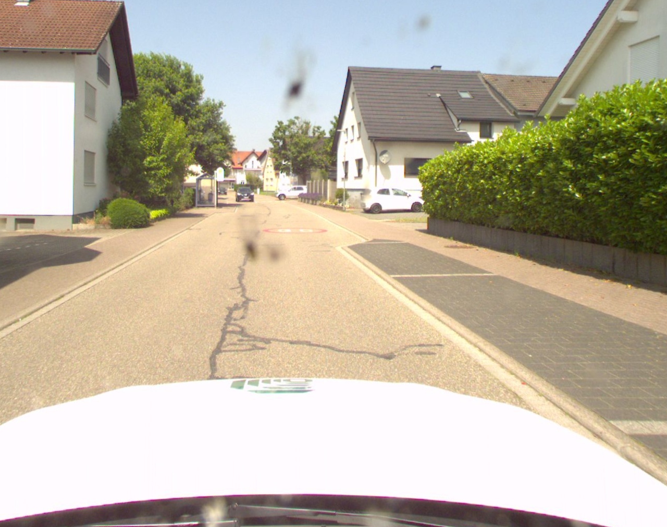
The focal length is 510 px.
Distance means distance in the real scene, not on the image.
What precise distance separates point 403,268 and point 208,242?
22.1 ft

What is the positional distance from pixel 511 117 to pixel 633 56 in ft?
58.1

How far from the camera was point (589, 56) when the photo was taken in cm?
1629

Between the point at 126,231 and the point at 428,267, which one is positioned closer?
the point at 428,267

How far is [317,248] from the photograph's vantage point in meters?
13.2

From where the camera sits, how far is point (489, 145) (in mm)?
12553

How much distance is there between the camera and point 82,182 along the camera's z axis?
59.7ft

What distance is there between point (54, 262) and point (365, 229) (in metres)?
11.5

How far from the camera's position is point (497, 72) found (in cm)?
3686

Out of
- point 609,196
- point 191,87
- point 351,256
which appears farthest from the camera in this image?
point 191,87

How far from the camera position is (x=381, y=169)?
31.5m

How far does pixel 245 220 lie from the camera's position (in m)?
23.5

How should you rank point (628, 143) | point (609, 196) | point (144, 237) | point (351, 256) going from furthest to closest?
point (144, 237) → point (351, 256) → point (609, 196) → point (628, 143)

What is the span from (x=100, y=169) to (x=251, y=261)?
14.3 meters

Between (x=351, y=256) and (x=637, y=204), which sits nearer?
(x=637, y=204)

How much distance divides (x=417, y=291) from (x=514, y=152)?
509cm

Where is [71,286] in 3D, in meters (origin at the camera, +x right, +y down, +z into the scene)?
(-4.15, 0.37, 7.59)

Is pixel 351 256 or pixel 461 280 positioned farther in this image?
pixel 351 256

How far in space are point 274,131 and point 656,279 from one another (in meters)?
62.2

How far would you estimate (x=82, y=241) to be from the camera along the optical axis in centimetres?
1382

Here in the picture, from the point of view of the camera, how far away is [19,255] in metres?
10.6

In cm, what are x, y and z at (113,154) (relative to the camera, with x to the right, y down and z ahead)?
(-1025, -493, 2181)

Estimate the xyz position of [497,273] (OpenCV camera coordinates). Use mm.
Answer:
(2758, 119, 9351)
